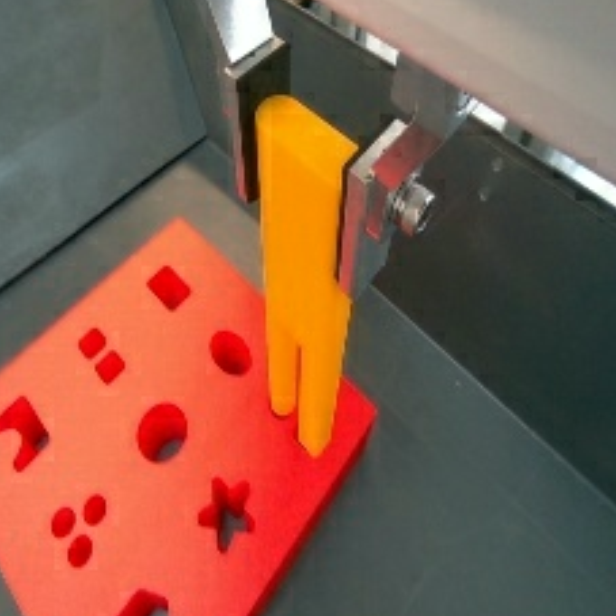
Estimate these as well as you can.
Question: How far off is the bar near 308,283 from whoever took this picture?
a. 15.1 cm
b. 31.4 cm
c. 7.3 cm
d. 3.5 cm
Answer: a.

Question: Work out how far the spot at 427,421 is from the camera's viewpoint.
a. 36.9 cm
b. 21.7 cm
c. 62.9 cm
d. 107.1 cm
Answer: a.

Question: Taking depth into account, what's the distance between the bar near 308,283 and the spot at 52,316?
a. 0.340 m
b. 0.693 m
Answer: a.

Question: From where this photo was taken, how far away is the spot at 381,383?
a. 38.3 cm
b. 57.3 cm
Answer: a.

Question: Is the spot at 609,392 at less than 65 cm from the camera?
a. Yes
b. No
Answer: a.

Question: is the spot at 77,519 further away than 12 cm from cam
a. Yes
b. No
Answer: a.

